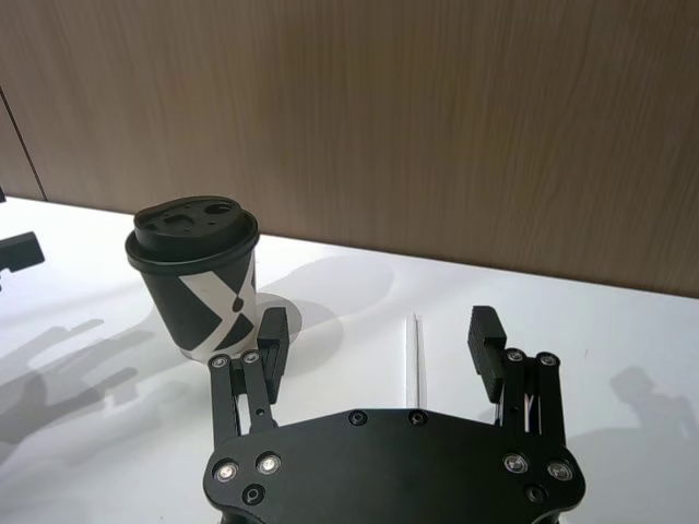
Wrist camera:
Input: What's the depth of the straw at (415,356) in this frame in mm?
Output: ~336 mm
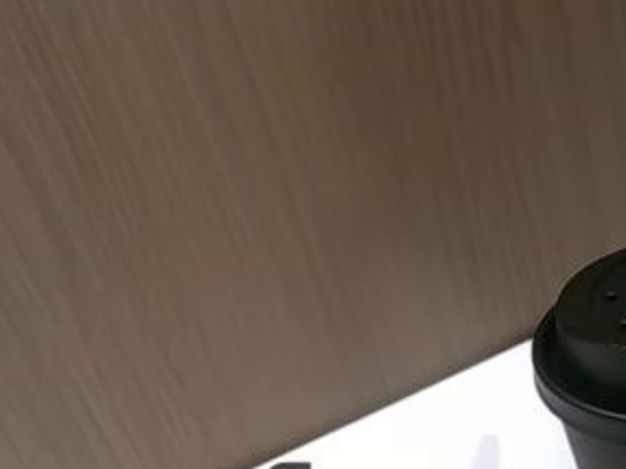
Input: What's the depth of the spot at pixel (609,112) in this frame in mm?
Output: ~405 mm
